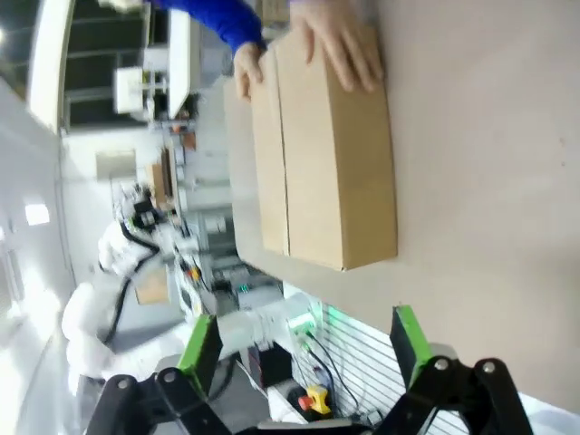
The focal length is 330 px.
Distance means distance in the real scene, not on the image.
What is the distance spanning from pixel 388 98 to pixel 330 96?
102 mm

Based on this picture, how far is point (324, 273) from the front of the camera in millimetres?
740

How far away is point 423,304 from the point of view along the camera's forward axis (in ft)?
1.491

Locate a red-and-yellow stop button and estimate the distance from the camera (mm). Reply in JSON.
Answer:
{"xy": [314, 399], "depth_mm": 754}

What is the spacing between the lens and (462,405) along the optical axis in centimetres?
8.4

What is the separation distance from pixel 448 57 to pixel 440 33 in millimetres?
35

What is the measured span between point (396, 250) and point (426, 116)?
20.6cm

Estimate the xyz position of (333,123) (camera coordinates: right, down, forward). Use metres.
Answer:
(0.065, -0.140, 0.427)

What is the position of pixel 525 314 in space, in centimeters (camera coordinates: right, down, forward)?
(26.9, 9.6, 29.2)

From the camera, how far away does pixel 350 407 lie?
0.689 meters

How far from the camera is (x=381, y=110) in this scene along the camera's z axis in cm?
45.5

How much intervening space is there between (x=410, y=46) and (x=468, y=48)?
0.101 m

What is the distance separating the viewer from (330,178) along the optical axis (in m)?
0.452

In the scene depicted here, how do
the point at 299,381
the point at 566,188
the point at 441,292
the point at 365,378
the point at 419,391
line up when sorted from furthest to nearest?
the point at 299,381, the point at 365,378, the point at 441,292, the point at 566,188, the point at 419,391

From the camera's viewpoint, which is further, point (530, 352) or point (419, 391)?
point (530, 352)

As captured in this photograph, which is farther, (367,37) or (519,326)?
(367,37)

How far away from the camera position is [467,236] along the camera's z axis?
363 millimetres

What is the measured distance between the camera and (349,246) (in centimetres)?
45.4
